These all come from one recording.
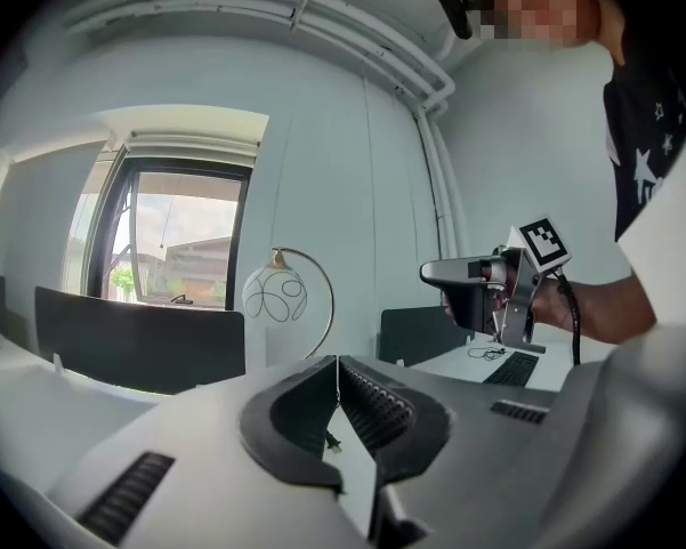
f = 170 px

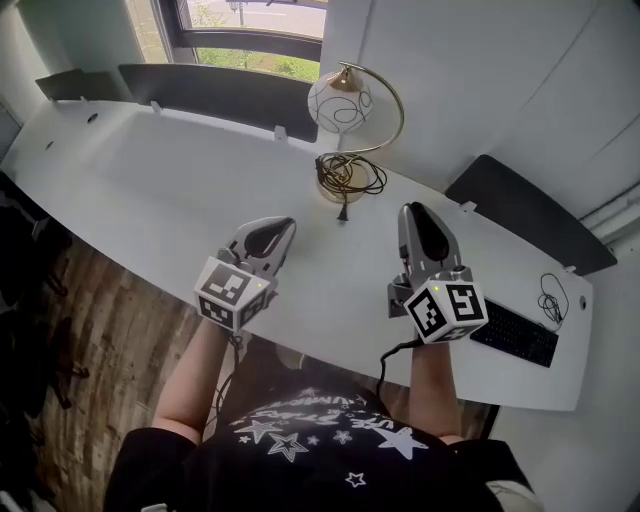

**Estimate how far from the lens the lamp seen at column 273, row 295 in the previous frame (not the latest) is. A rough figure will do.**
11 in

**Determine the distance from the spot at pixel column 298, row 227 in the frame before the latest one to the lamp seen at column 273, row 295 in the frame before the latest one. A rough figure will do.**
14 in

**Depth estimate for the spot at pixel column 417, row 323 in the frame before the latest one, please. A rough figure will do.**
26 in

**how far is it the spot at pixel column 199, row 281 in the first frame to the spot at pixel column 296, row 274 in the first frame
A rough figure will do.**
23 in

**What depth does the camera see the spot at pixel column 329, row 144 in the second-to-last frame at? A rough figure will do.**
26 in

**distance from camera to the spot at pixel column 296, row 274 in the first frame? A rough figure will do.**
13 in

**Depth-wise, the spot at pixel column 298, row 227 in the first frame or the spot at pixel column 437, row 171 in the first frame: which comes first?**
the spot at pixel column 298, row 227 in the first frame

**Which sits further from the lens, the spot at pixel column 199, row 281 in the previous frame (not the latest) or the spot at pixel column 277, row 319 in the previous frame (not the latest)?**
the spot at pixel column 199, row 281 in the previous frame (not the latest)

